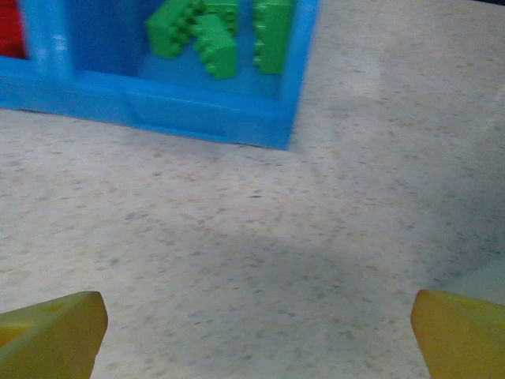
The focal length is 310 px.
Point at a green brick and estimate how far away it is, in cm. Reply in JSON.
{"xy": [169, 25], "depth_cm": 26.1}
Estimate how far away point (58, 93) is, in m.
0.198
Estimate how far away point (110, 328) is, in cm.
17.3
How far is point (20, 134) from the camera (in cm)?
23.5
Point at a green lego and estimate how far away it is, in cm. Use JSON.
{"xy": [216, 46], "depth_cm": 25.1}
